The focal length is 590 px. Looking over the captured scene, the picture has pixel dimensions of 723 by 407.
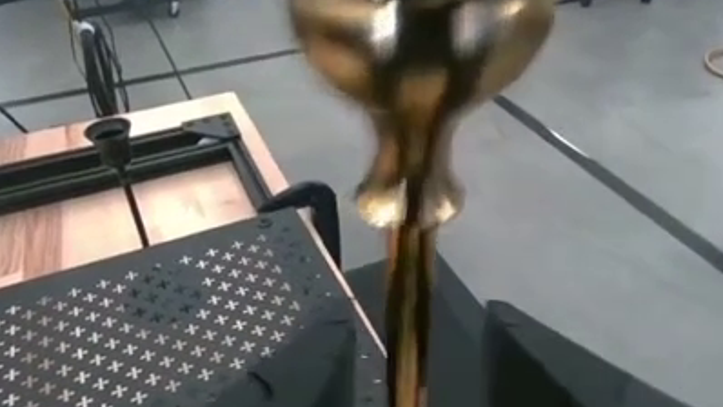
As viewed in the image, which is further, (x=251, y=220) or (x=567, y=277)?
(x=567, y=277)

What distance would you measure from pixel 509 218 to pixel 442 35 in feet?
6.060

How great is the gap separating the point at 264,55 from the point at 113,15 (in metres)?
1.118

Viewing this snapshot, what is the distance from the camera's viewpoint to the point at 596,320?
1511mm

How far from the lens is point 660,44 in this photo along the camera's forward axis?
9.564 ft

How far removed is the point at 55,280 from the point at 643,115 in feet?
8.013

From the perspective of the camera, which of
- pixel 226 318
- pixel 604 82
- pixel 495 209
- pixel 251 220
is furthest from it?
pixel 604 82

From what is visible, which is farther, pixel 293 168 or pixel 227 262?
pixel 293 168

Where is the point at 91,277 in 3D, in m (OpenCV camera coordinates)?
(-0.154, 0.042, 0.336)

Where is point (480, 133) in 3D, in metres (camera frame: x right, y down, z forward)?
(0.460, -0.269, 2.298)

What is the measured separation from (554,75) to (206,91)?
1.564 metres

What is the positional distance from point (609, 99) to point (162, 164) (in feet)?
7.384

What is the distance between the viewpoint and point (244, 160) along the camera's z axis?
2.183 ft

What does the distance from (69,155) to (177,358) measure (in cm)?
47.0

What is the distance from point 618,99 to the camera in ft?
8.140

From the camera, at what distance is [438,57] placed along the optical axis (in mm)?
75

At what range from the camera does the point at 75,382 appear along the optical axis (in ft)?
0.915

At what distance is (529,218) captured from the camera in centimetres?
185.8

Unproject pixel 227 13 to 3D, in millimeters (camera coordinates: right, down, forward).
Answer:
(-761, -1079, 3394)

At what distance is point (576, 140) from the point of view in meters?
2.221

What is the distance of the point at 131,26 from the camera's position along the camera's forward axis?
329.1 centimetres

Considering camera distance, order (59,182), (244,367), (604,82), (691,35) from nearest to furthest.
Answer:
(244,367) → (59,182) → (604,82) → (691,35)
